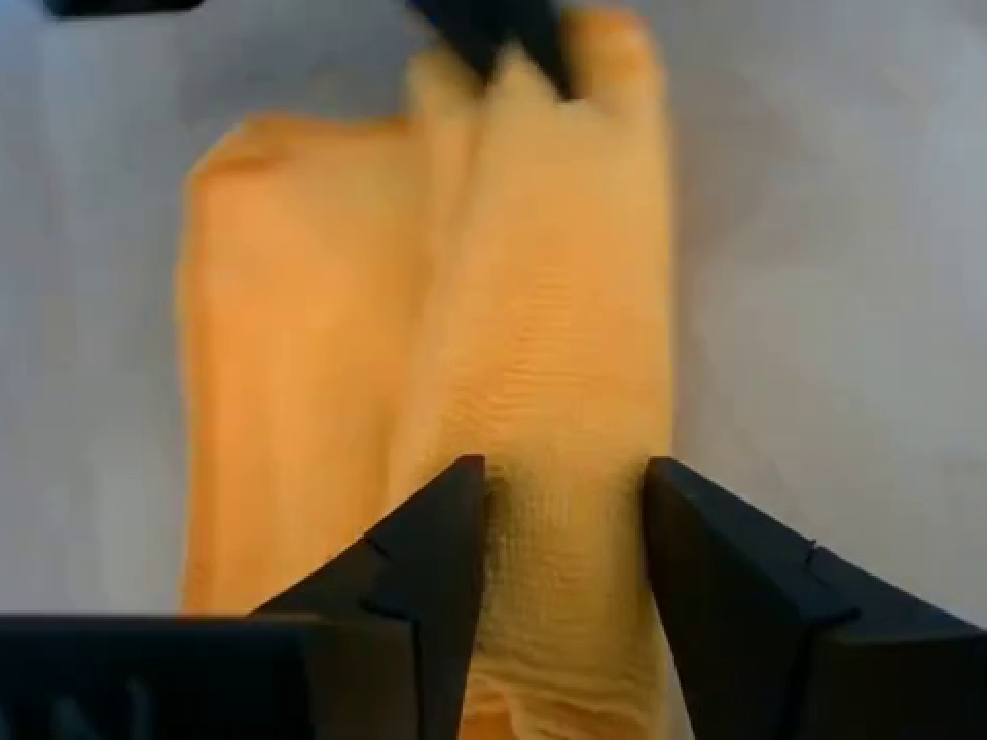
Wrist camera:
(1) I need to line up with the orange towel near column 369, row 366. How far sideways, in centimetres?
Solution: Left: 4.2cm
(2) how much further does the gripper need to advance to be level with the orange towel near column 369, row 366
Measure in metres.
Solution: 0.045m
